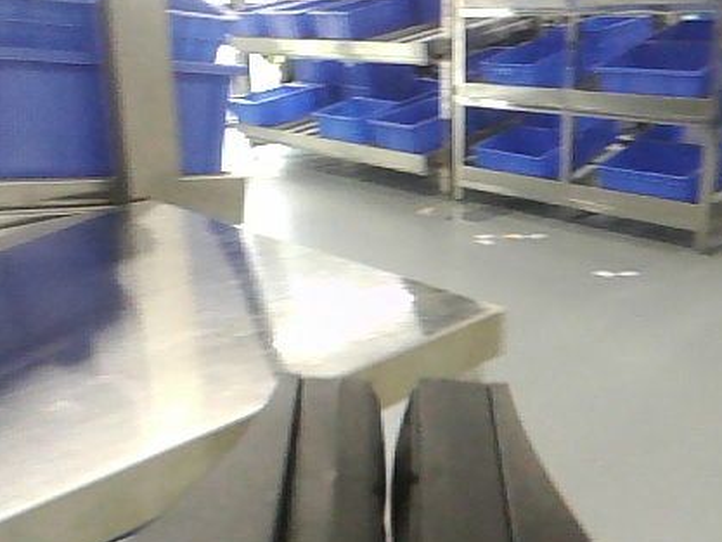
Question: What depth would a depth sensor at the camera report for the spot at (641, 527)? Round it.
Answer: It's roughly 5 feet from the lens.

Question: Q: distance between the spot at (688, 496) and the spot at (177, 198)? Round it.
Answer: Straight line: 4 feet.

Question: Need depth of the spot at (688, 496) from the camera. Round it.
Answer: The depth is 6 feet.

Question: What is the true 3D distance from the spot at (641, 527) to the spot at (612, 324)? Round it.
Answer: ~3 feet

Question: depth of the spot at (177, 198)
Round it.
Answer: Depth: 3 feet.

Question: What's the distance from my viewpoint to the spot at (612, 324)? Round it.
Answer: Its depth is about 8 feet.

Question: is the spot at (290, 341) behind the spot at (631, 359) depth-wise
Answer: no

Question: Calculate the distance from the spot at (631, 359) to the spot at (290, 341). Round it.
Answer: It's about 6 feet.

